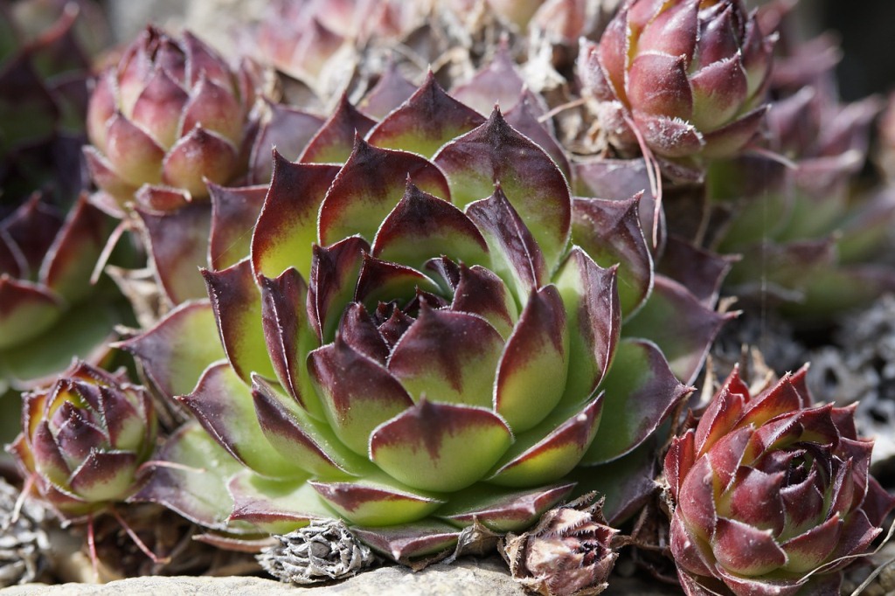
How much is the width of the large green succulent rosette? The large green succulent rosette: about 7.4 cm.
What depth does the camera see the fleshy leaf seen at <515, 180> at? Looks like 18.0 cm.
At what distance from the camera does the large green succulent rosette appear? The large green succulent rosette sits about 16.4 cm away.
